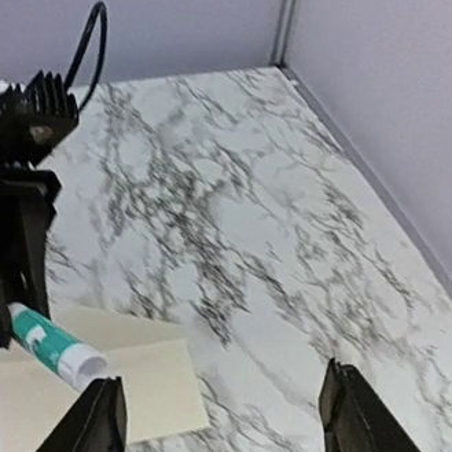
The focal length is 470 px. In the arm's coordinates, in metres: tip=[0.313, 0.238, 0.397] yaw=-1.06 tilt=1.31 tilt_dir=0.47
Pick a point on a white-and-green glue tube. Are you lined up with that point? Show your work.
White-and-green glue tube: pixel (69, 356)
Going straight down, the gripper lands: below the picture
Error right in the picture ~ -0.048 m
Error up in the picture ~ 0.045 m
Picture right, in the arm's axes = (cos(yaw), sin(yaw)) = (cos(-1.06), sin(-1.06)) = (0.489, -0.872)
Picture up, in the arm's axes = (-sin(yaw), cos(yaw)) = (0.872, 0.489)
Move = error right * picture right + error up * picture up = -0.048 * (0.489, -0.872) + 0.045 * (0.872, 0.489) = (0.016, 0.064) m
New position = tip + move = (0.313, 0.238) + (0.016, 0.064) = (0.329, 0.302) m
Distance to move = sqrt(0.016**2 + 0.064**2) = 0.066 m
Lined up (within 0.02 m)? 0.066 >= 0.02, so no
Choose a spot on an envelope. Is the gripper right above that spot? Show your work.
Envelope: pixel (144, 349)
Going straight down, the gripper lands: below the picture
Error right in the picture ~ -0.023 m
Error up in the picture ~ 0.199 m
Picture right, in the arm's axes = (cos(yaw), sin(yaw)) = (cos(-1.06), sin(-1.06)) = (0.489, -0.872)
Picture up, in the arm's axes = (-sin(yaw), cos(yaw)) = (0.872, 0.489)
Move = error right * picture right + error up * picture up = -0.023 * (0.489, -0.872) + 0.199 * (0.872, 0.489) = (0.162, 0.117) m
New position = tip + move = (0.313, 0.238) + (0.162, 0.117) = (0.475, 0.355) m
Distance to move = sqrt(0.162**2 + 0.117**2) = 0.200 m
Lined up (within 0.02 m)? 0.200 >= 0.02, so no
